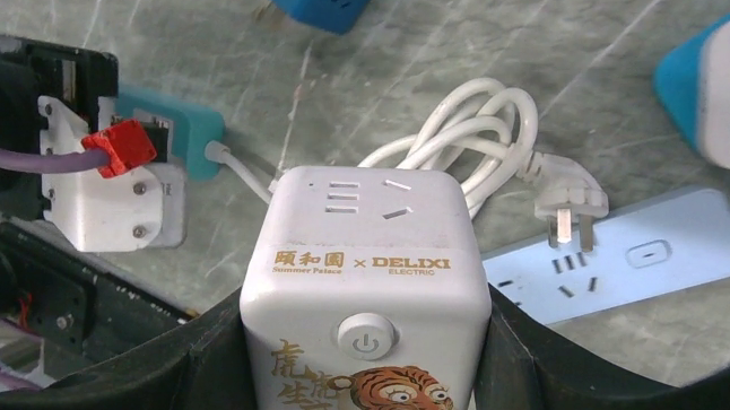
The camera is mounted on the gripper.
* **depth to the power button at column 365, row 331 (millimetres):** 106
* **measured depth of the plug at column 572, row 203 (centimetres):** 22.3
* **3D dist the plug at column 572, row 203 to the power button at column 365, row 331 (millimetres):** 150
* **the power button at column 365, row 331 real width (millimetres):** 12
